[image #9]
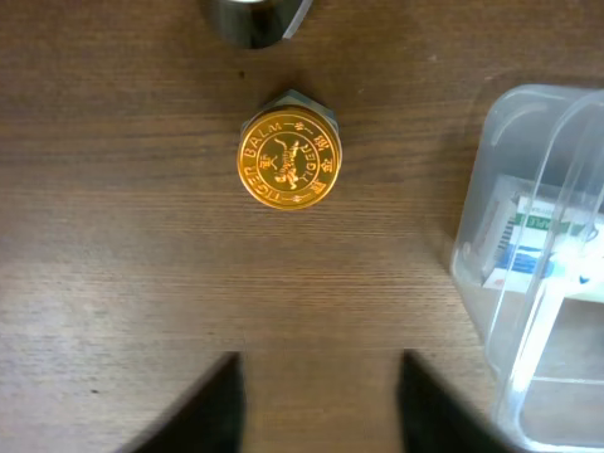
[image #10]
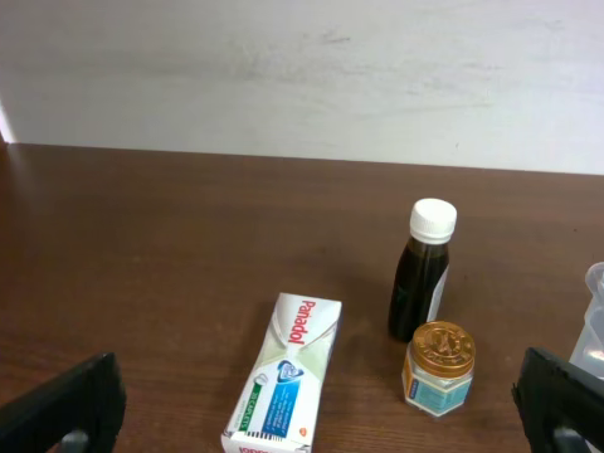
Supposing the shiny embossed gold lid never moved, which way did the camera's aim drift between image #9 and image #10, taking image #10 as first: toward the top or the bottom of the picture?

the bottom

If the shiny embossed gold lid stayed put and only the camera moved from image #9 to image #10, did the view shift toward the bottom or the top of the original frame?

the top

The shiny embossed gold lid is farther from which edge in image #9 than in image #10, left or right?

right

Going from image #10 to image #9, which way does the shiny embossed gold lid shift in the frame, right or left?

left

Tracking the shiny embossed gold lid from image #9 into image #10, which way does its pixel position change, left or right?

right

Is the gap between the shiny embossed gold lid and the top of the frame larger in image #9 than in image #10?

no

